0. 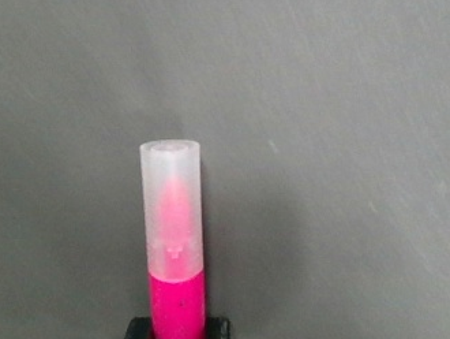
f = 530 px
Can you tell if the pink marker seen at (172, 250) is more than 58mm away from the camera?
Yes
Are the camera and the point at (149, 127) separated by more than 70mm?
Yes
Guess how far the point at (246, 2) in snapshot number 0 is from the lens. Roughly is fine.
As far as I can tell, the point at (246, 2) in snapshot number 0 is 143mm from the camera.
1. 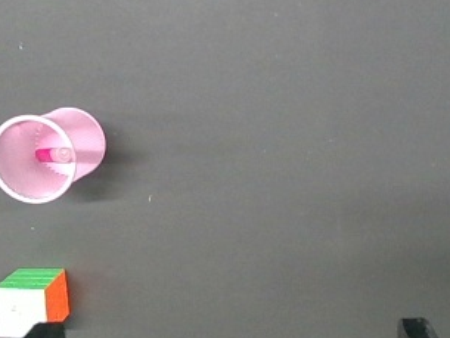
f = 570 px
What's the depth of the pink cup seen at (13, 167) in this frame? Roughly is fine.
Looking through the camera, the pink cup seen at (13, 167) is about 615mm away.
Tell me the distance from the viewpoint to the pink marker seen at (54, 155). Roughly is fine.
The range from the camera to the pink marker seen at (54, 155) is 661mm.
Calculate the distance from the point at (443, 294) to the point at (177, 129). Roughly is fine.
The direct distance between the point at (443, 294) and the point at (177, 129) works out to 361mm.
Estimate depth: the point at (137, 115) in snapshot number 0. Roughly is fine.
Measured from the camera, the point at (137, 115) in snapshot number 0 is 152mm away.
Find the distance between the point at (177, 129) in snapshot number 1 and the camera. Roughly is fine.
From the lens, the point at (177, 129) in snapshot number 1 is about 655mm away.
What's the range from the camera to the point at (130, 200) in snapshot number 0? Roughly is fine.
The depth of the point at (130, 200) in snapshot number 0 is 157mm.
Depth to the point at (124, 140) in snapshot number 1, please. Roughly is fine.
Seen from the camera, the point at (124, 140) in snapshot number 1 lies at a depth of 668mm.
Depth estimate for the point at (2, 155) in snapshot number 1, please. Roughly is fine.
Relative to the camera, the point at (2, 155) in snapshot number 1 sits at a depth of 603mm.
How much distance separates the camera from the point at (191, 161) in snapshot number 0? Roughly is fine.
The z-distance from the camera to the point at (191, 161) in snapshot number 0 is 137mm.
